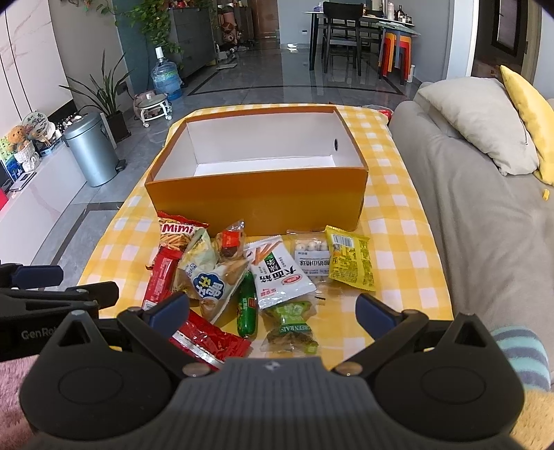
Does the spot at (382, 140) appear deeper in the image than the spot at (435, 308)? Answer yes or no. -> Yes.
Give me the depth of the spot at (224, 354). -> 253 millimetres.
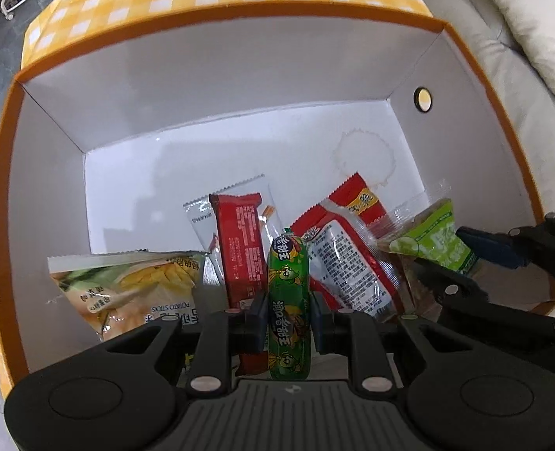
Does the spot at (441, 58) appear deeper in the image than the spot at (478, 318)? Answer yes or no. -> Yes.
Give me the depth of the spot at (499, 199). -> 159 millimetres.
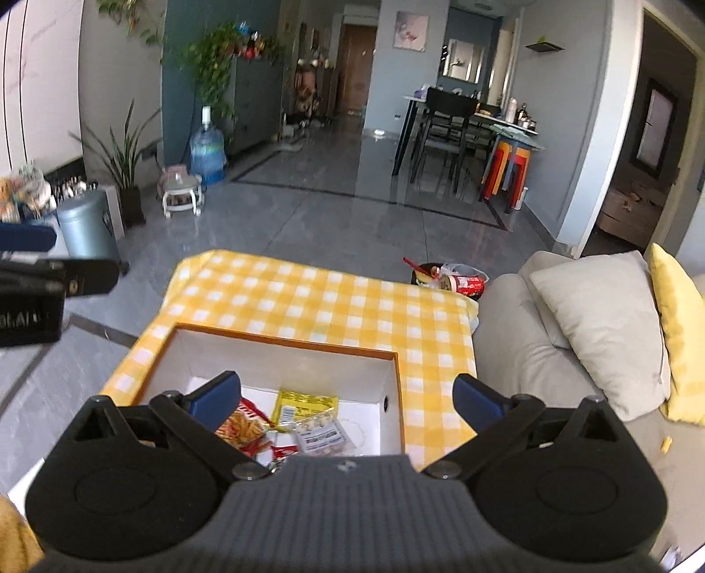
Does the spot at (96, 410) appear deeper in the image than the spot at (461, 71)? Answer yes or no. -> No.
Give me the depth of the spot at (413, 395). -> 491 millimetres.
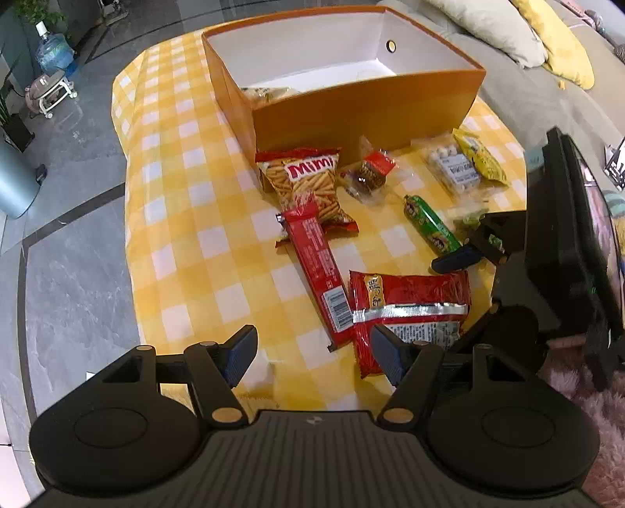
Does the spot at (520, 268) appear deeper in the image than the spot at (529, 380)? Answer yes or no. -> Yes.
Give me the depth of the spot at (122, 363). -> 76 millimetres.
